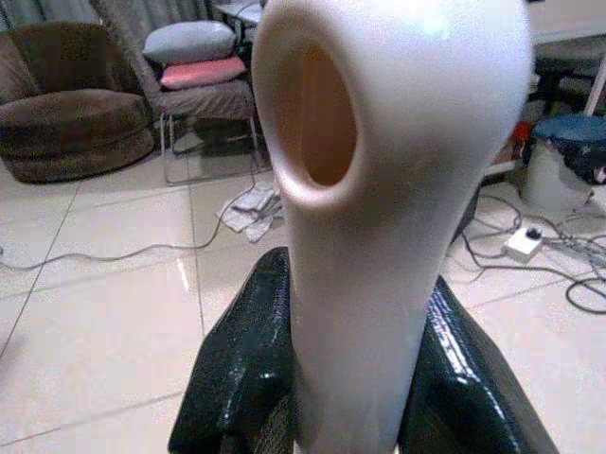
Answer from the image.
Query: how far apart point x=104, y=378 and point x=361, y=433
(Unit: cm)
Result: About 105.6cm.
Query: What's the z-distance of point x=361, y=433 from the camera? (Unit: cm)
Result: Close to 6.4cm.
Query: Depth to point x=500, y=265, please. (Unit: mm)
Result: About 1150mm.
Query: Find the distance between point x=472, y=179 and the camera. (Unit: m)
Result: Depth: 0.067m.
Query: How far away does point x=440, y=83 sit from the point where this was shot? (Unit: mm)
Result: Estimated at 50mm.
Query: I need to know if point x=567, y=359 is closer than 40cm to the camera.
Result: No.
